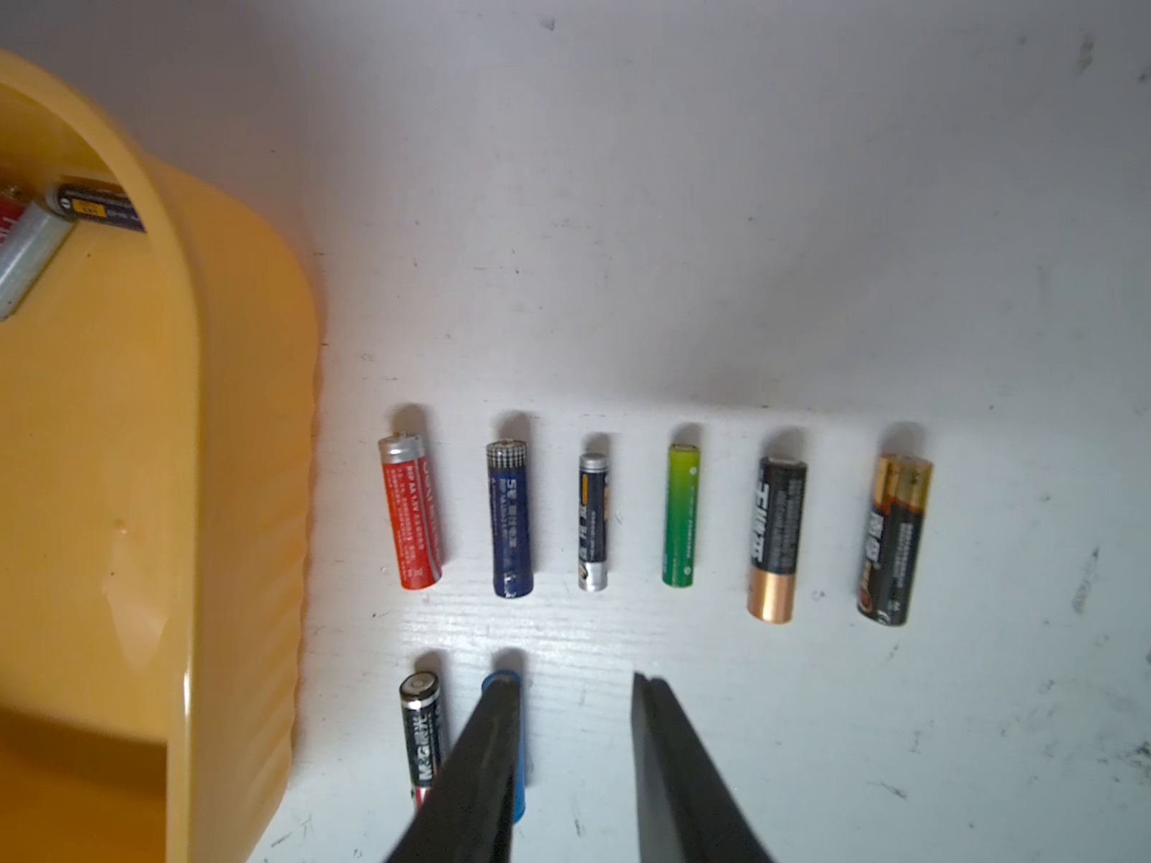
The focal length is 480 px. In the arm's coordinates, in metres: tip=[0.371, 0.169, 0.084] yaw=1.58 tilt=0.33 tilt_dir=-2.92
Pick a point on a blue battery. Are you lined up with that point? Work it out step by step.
Blue battery: pixel (514, 580)
Spot straight below the gripper: (584, 568)
Gap right in the picture ≈ -0.022 m
Gap up in the picture ≈ -0.003 m
Picture right, in the arm's axes = (cos(yaw), sin(yaw)) = (cos(1.58), sin(1.58)) = (-0.009, 1.000)
Picture up, in the arm's axes = (-sin(yaw), cos(yaw)) = (-1.000, -0.009)
Move = gap right · picture right + gap up · picture up = -0.022 · (-0.009, 1.000) + (-0.003) · (-1.000, -0.009) = (0.003, -0.022) m
New position = tip + move = (0.371, 0.169) + (0.003, -0.022) = (0.374, 0.147) m
Distance to move = √(0.003² + (-0.022)²) = 0.022 m
Lined up (within 0.02 m)? 0.022 ≥ 0.02, so no
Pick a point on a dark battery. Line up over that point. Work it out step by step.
Dark battery: pixel (903, 475)
Spot straight below the gripper: (584, 568)
Gap right in the picture ≈ 0.095 m
Gap up in the picture ≈ 0.031 m
Picture right, in the arm's axes = (cos(yaw), sin(yaw)) = (cos(1.58), sin(1.58)) = (-0.009, 1.000)
Picture up, in the arm's axes = (-sin(yaw), cos(yaw)) = (-1.000, -0.009)
Move = gap right · picture right + gap up · picture up = 0.095 · (-0.009, 1.000) + 0.031 · (-1.000, -0.009) = (-0.032, 0.095) m
New position = tip + move = (0.371, 0.169) + (-0.032, 0.095) = (0.339, 0.264) m
Distance to move = √((-0.032)² + 0.095²) = 0.100 m
Lined up already (within 0.02 m)? 0.100 ≥ 0.02, so no
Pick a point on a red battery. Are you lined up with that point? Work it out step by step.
Red battery: pixel (404, 451)
Spot straight below the gripper: (584, 568)
Gap right in the picture ≈ -0.057 m
Gap up in the picture ≈ 0.036 m
Picture right, in the arm's axes = (cos(yaw), sin(yaw)) = (cos(1.58), sin(1.58)) = (-0.009, 1.000)
Picture up, in the arm's axes = (-sin(yaw), cos(yaw)) = (-1.000, -0.009)
Move = gap right · picture right + gap up · picture up = -0.057 · (-0.009, 1.000) + 0.036 · (-1.000, -0.009) = (-0.035, -0.057) m
New position = tip + move = (0.371, 0.169) + (-0.035, -0.057) = (0.336, 0.112) m
Distance to move = √((-0.035)² + (-0.057)²) = 0.067 m
Lined up (within 0.02 m)? 0.067 ≥ 0.02, so no
